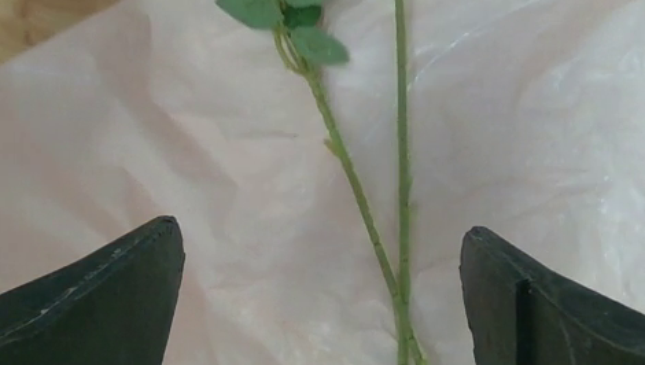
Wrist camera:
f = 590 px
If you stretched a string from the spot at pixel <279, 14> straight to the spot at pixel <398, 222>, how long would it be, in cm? 13.2 centimetres
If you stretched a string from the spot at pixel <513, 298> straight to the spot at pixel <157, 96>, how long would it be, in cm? 30.3 centimetres
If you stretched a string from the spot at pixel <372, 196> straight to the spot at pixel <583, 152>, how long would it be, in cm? 11.0 centimetres
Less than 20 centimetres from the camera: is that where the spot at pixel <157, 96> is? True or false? false
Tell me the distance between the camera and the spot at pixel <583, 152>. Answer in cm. 28.8 centimetres
